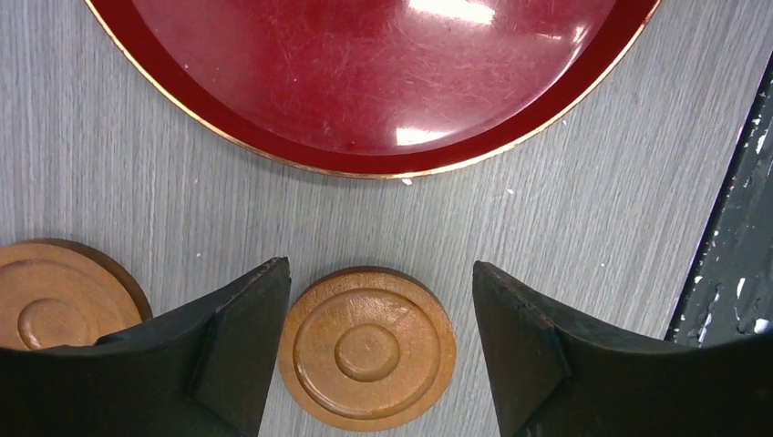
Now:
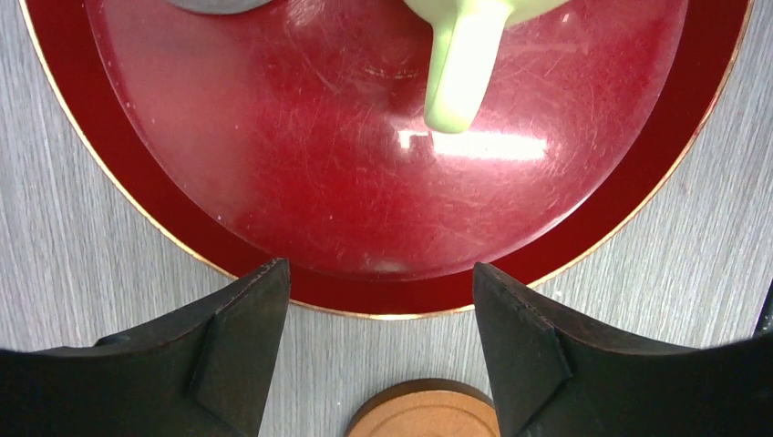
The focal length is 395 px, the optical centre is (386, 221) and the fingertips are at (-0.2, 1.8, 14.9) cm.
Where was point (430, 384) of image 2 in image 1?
[377, 270]
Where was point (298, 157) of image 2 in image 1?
[269, 15]
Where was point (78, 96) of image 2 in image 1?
out of view
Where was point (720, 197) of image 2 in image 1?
[670, 111]
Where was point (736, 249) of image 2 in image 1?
[682, 168]
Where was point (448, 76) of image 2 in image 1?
out of view
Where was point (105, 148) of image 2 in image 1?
out of view
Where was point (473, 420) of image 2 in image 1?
[415, 310]
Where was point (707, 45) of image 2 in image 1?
out of view
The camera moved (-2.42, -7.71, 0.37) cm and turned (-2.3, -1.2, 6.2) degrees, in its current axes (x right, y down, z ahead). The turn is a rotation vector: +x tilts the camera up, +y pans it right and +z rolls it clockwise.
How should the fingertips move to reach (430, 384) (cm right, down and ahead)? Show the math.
Same point in image 1: (377, 270)
Lens distortion: small
Corrected for the turn = (377, 270) rotated by (2.3, 1.2, -6.2) degrees = (390, 254)
Disparity in y = 254 - 384 = -130 px
Pixels from centre = 254 - 221 = 33 px
Depth = (focal length * move down - pixels from centre * move ahead) / disparity = (395 * (-7.71) - 33 * 0.37) / (-130) = (-3045.45 - 12.21) / (-130) = -3057.66 / (-130) = 23.5 cm
Right of the camera = (x - centre x) * depth / focal length = (430 - 386) * 23.5 / 395 = 2.6 cm
Down from the camera = (y - centre y) * depth / focal length = (384 - 221) * 23.5 / 395 = 9.7 cm
From the fingertips = (right, down, depth) - fingertips = (2.6, 9.7, 23.5) - (-0.2, 1.8, 14.9) = (2.8, 7.9, 8.6) cm
Between the fingers? no
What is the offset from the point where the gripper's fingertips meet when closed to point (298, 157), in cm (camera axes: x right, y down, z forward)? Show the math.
Same point in image 1: (269, 15)
Lens distortion: small
Corrected for the turn = (269, 15) rotated by (2.3, 1.2, -6.2) degrees = (253, 10)
Disparity in y = 10 - 157 = -147 px
Pixels from centre = 10 - 221 = -211 px
Depth = (focal length * move down - pixels from centre * move ahead) / disparity = (395 * (-7.71) - (-211) * 0.37) / (-147) = (-3045.45 - (-78.07)) / (-147) = -2967.38 / (-147) = 20.2 cm
Right of the camera = (x - centre x) * depth / focal length = (298 - 386) * 20.2 / 395 = -4.5 cm
Down from the camera = (y - centre y) * depth / focal length = (157 - 221) * 20.2 / 395 = -3.3 cm
From the fingertips = (right, down, depth) - fingertips = (-4.5, -3.3, 20.2) - (-0.2, 1.8, 14.9) = (-4.3, -5.1, 5.3) cm
Between the fingers? no
